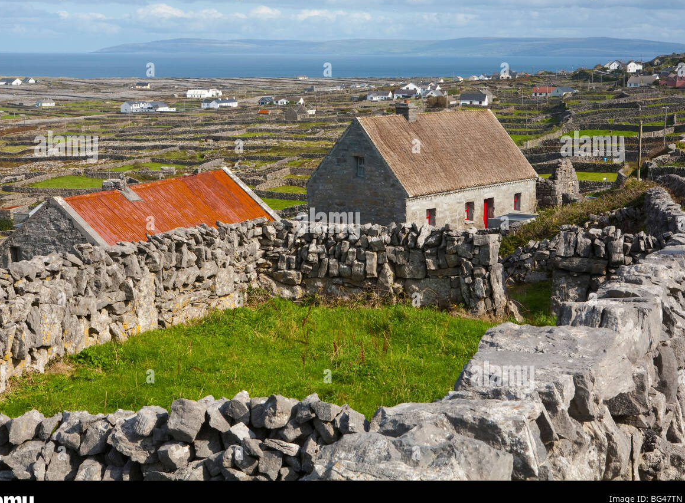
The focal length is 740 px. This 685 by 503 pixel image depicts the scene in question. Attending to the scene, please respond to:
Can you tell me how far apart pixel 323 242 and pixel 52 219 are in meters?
7.26

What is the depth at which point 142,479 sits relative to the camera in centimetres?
620

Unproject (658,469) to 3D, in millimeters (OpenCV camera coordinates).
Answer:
(2966, 2054, 7024)

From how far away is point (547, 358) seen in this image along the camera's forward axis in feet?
21.2

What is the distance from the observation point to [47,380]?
10523 millimetres

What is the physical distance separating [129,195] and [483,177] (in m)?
22.8

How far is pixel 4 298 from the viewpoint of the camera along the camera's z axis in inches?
416

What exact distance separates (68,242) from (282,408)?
13.4 metres

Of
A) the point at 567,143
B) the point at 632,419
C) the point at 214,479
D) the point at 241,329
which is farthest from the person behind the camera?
the point at 567,143

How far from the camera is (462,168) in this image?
37.9 meters

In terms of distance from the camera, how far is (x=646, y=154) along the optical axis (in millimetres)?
62622

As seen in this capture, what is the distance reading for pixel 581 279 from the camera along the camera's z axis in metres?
14.6

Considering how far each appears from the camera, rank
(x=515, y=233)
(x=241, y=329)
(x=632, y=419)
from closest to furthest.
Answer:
1. (x=632, y=419)
2. (x=241, y=329)
3. (x=515, y=233)

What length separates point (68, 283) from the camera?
37.9 ft

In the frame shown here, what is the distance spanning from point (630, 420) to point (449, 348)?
4.66 m

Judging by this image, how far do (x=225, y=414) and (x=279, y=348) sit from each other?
5.55 m

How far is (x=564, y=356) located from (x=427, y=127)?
1306 inches

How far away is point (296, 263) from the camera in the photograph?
15.7 m

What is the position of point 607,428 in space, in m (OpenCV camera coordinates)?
(2.24, 1.50, 6.29)

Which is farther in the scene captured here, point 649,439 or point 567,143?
point 567,143

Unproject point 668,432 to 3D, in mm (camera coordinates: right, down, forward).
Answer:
(3441, 1916, 7900)

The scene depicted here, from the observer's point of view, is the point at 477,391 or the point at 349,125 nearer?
the point at 477,391
